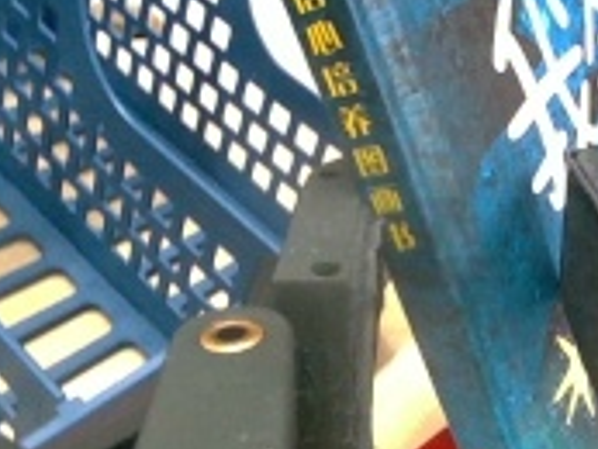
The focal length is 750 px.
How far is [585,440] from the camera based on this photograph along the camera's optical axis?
0.115m

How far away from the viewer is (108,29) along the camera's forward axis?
1.334 feet

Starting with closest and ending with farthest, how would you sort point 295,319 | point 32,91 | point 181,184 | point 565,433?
point 295,319 < point 565,433 < point 181,184 < point 32,91

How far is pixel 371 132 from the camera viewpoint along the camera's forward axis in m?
0.087

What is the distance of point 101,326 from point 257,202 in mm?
95

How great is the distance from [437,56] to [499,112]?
0.053ft

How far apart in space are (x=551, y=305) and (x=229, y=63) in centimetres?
27.0

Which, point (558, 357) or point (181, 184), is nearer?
point (558, 357)

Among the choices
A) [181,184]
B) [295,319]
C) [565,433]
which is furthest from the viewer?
[181,184]

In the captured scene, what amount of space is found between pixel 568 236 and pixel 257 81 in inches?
10.13

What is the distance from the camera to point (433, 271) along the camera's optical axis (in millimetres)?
89

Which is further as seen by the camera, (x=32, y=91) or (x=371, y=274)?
(x=32, y=91)

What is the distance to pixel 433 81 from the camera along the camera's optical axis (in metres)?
0.089

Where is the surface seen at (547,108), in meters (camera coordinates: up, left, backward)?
(0.018, -0.040, -0.115)

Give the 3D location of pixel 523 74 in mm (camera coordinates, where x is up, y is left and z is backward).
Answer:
(23, -34, -109)

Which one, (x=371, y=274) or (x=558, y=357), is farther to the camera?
(x=558, y=357)

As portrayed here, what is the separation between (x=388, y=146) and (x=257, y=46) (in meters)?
0.260

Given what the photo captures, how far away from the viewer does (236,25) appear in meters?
0.340

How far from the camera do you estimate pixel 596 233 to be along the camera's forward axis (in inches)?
3.46

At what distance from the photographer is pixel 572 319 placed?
0.104 m

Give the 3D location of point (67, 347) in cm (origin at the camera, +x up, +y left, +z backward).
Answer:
(-4.7, 8.9, -31.3)

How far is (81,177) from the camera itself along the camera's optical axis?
319 millimetres
